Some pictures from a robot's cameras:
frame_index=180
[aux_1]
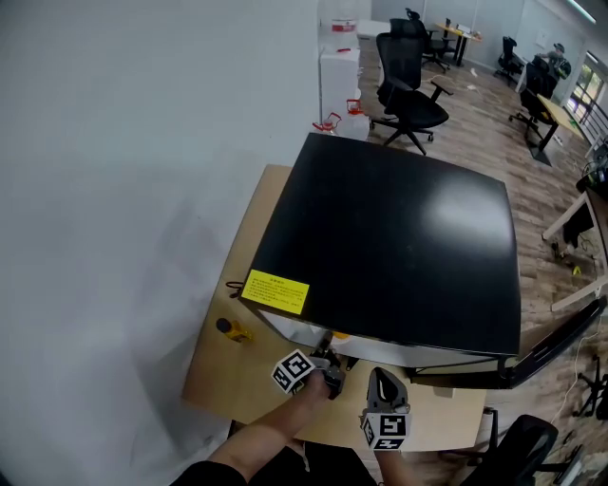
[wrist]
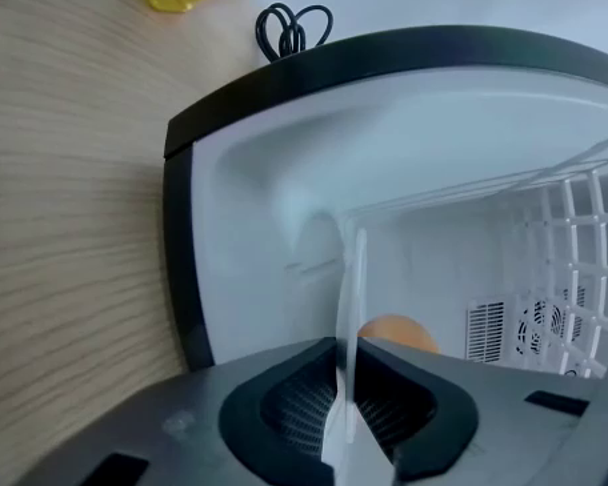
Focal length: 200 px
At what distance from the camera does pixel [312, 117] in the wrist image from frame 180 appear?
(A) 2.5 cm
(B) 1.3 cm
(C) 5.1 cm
(C)
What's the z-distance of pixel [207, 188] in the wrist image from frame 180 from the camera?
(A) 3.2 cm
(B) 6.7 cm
(B)
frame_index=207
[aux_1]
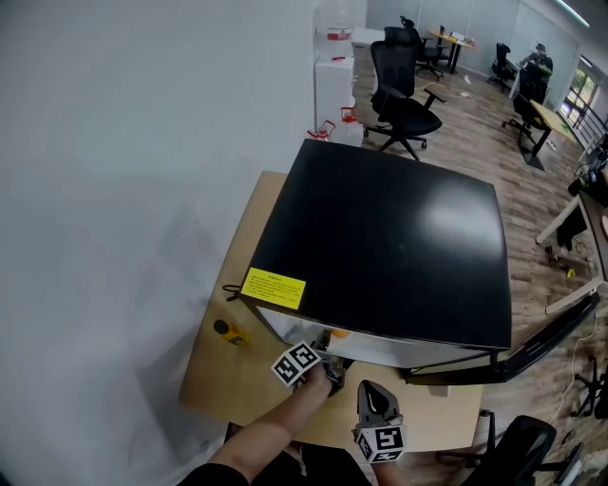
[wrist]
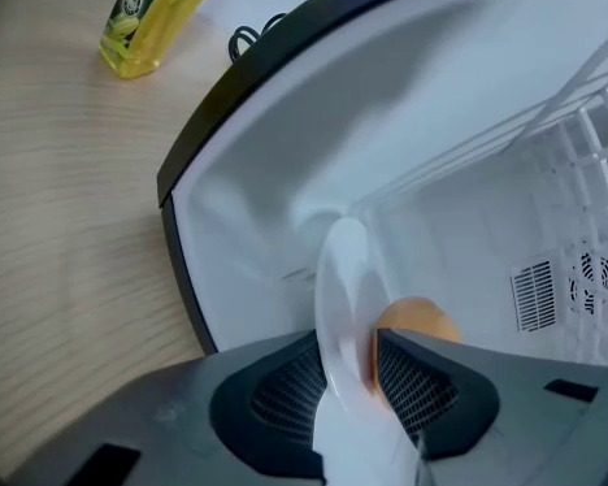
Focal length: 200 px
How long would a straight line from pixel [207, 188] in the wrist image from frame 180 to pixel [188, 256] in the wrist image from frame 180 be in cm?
2.5 cm
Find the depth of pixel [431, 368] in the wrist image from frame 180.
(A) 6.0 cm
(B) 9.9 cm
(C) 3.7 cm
(A)
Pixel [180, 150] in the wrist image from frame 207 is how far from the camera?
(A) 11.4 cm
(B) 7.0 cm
(B)
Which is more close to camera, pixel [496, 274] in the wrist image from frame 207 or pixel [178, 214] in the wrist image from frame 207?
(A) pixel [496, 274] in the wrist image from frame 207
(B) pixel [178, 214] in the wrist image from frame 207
(B)
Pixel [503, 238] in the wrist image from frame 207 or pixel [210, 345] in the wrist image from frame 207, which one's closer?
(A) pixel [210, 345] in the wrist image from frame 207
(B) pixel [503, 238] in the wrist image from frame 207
(A)
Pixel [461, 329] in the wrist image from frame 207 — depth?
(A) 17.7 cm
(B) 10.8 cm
(A)
